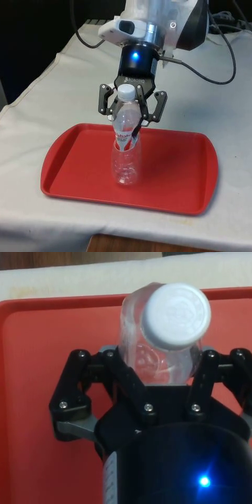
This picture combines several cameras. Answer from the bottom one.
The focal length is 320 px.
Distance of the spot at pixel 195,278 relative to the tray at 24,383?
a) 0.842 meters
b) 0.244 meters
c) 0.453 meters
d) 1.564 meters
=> b)
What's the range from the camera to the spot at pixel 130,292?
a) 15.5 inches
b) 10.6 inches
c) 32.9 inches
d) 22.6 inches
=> a)
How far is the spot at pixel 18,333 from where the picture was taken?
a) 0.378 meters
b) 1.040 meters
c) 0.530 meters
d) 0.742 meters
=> a)
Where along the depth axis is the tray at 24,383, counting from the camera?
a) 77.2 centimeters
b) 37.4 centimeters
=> b)
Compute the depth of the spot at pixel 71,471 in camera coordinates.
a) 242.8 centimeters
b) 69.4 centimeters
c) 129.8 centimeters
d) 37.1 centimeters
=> d)
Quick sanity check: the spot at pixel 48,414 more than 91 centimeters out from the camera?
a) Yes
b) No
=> b)
